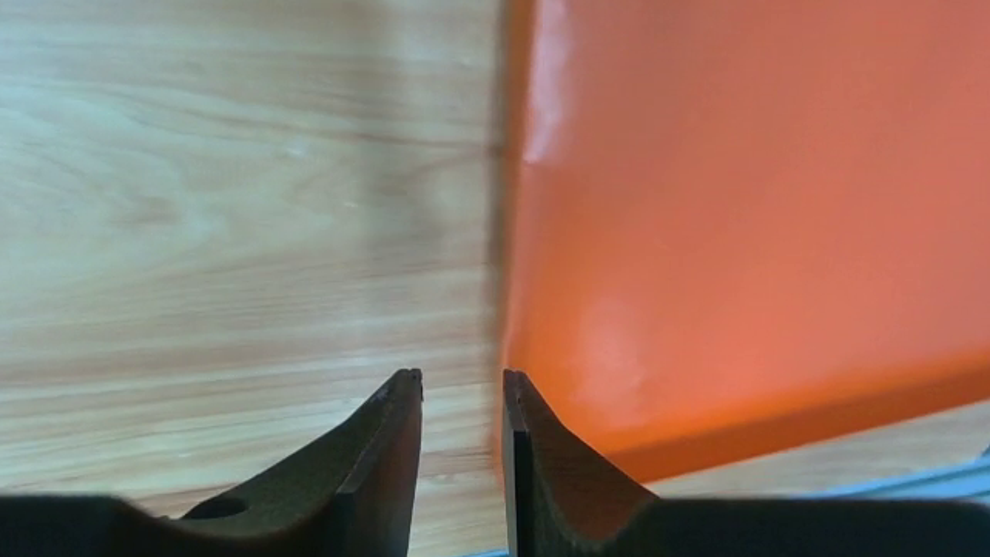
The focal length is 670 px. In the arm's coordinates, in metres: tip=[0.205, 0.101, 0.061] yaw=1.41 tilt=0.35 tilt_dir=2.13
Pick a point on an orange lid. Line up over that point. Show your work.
Orange lid: pixel (827, 119)
Where the gripper would land: (422, 276)
Offset right in the picture: about 0.120 m
Offset up in the picture: about 0.034 m
Picture right, in the arm's axes = (cos(yaw), sin(yaw)) = (cos(1.41), sin(1.41)) = (0.160, 0.987)
Picture up, in the arm's axes = (-sin(yaw), cos(yaw)) = (-0.987, 0.160)
Move = offset right * picture right + offset up * picture up = 0.120 * (0.160, 0.987) + 0.034 * (-0.987, 0.160) = (-0.014, 0.124) m
New position = tip + move = (0.205, 0.101) + (-0.014, 0.124) = (0.191, 0.225) m
Length of the move = sqrt((-0.014)^2 + 0.124^2) = 0.125 m
Lined up before moving (within 0.02 m)? 0.125 >= 0.02, so no
